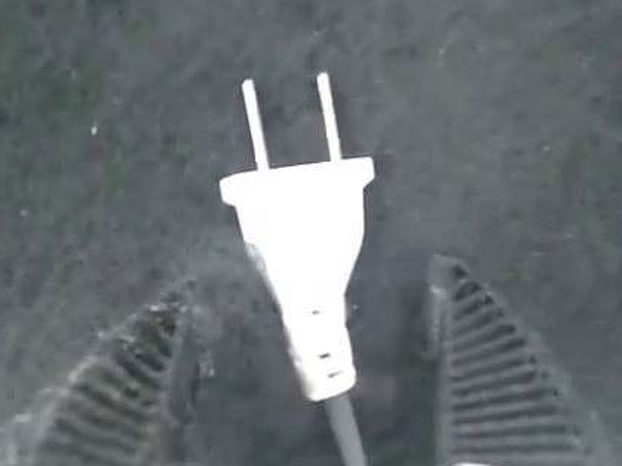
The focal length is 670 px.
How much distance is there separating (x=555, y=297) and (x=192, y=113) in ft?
0.247

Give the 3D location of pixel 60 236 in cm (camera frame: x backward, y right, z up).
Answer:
(-11.4, -4.3, -0.1)

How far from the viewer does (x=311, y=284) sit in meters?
0.112

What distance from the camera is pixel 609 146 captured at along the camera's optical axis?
122 mm

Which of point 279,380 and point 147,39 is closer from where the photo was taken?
point 147,39

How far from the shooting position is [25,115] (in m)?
0.107

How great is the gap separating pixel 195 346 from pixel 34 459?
0.035 m

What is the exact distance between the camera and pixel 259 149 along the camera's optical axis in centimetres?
11.4

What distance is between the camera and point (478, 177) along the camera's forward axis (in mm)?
121

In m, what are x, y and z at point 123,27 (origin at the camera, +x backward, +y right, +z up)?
(-0.106, -0.030, 0.033)

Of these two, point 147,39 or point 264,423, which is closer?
point 147,39

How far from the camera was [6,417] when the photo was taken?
0.122 metres

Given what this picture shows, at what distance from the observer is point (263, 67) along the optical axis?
4.34 inches

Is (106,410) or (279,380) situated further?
(279,380)

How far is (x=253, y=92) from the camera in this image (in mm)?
111

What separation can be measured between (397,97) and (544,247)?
40mm
